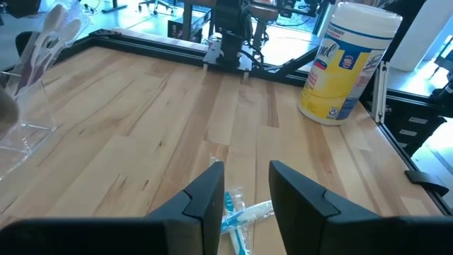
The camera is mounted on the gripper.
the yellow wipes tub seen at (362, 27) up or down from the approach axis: up
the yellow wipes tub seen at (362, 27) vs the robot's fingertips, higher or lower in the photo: higher
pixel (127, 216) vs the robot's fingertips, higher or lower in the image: lower
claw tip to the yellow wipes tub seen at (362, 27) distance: 36.6 cm
